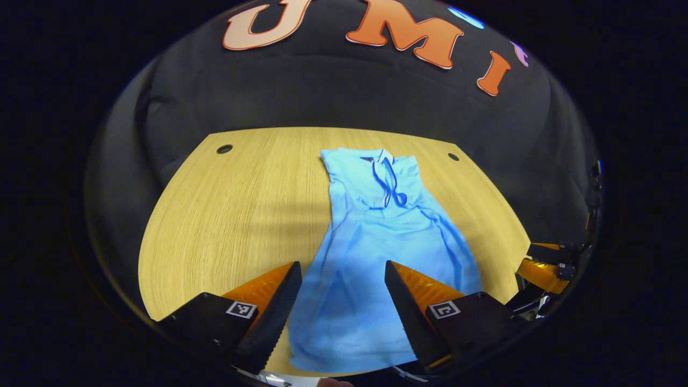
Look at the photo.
**For the log: distance between the shirt at [387, 242] and pixel [456, 132]? Give it in m. Just the number.**
0.694

**Given pixel [484, 181] and pixel [437, 236], return the one farther from the camera.**
pixel [484, 181]

**So how far is pixel [422, 79] from pixel [219, 112]? Give it in m. Just the number.**
0.694

**Taking depth into account, what's the distance between pixel [484, 181] and pixel [461, 191]? Give it in m. Just the number.**
0.216

